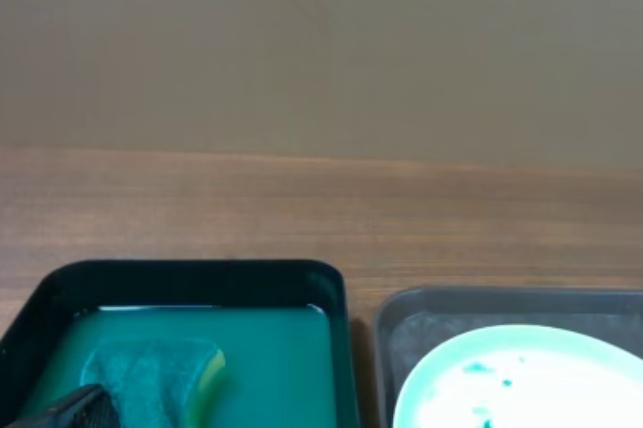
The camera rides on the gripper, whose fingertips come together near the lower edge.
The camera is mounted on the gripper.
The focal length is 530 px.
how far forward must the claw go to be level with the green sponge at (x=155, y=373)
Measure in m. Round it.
~0.14 metres
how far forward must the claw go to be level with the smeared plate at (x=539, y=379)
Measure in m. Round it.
~0.18 metres
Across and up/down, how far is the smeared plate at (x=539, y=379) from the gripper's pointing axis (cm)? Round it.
right: 10 centimetres; down: 16 centimetres
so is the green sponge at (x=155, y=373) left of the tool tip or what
yes
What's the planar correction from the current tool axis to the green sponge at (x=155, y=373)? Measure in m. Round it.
left: 0.12 metres; down: 0.12 metres
